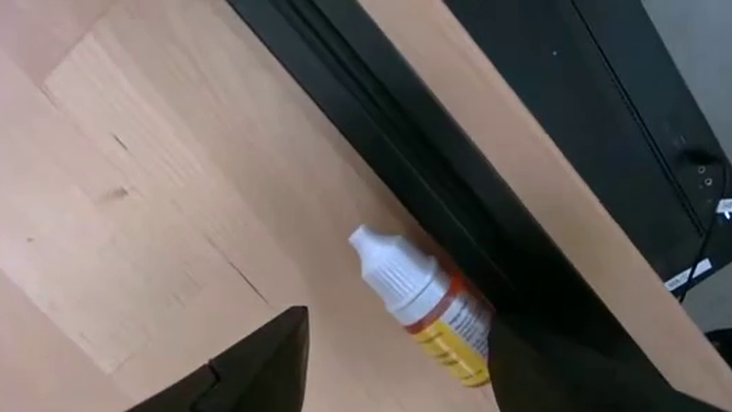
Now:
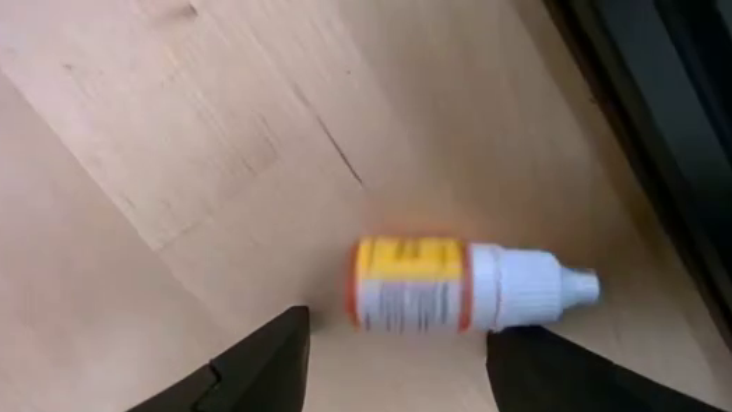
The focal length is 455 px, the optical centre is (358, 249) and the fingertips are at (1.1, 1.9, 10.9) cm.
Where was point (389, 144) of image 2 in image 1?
[282, 273]
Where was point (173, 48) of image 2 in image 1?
[112, 219]
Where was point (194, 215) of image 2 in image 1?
[138, 342]
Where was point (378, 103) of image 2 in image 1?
[270, 245]
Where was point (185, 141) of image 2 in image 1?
[126, 285]
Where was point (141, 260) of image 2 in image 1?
[97, 384]
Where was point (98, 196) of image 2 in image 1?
[57, 335]
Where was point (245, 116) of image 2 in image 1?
[172, 263]
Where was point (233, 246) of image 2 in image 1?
[172, 361]
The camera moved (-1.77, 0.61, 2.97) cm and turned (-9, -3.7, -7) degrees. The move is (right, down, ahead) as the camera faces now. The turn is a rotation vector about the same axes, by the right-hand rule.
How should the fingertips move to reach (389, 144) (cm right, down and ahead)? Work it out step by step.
Match in image 1: (282, 273)
Lens distortion: small
Without the rotation = (282, 273) rotated by (9, 3.7, 7) degrees = (314, 194)
Disparity in x = 314 − 389 = -75 px
Pixels from centre = 314 − 358 = -44 px
Depth = (focal length × move right − pixels from centre × move ahead) ÷ disparity = (455 × (-1.77) − (-44) × 2.97) ÷ (-75) = (-805.35 − (-130.68)) ÷ (-75) = -674.67 ÷ (-75) = 9.0 cm
Right of the camera = (x − centre x) × depth ÷ focal length = (389 − 358) × 9.0 ÷ 455 = 0.6 cm
Down from the camera = (y − centre y) × depth ÷ focal length = (144 − 249) × 9.0 ÷ 455 = -2.1 cm
Offset = (right, down, depth) − fingertips = (0.6, -2.1, 9.0) − (1.1, 1.9, 10.9) = (-0.5, -4.0, -1.9) cm
Between the fingers? no
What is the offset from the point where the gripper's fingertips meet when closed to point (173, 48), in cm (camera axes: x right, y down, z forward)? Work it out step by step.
Match in image 1: (112, 219)
Lens distortion: small
Without the rotation = (112, 219) rotated by (9, 3.7, 7) degrees = (152, 120)
Disparity in y = 120 − 48 = 72 px
Pixels from centre = 120 − 249 = -129 px
Depth = (focal length × move down − pixels from centre × move ahead) ÷ disparity = (455 × 0.61 − (-129) × 2.97) ÷ 72 = (277.55 − (-383.13)) ÷ 72 = 660.68 ÷ 72 = 9.2 cm
Right of the camera = (x − centre x) × depth ÷ focal length = (173 − 358) × 9.2 ÷ 455 = -3.7 cm
Down from the camera = (y − centre y) × depth ÷ focal length = (48 − 249) × 9.2 ÷ 455 = -4.1 cm
Offset = (right, down, depth) − fingertips = (-3.7, -4.1, 9.2) − (1.1, 1.9, 10.9) = (-4.8, -6.0, -1.7) cm
Between the fingers? no
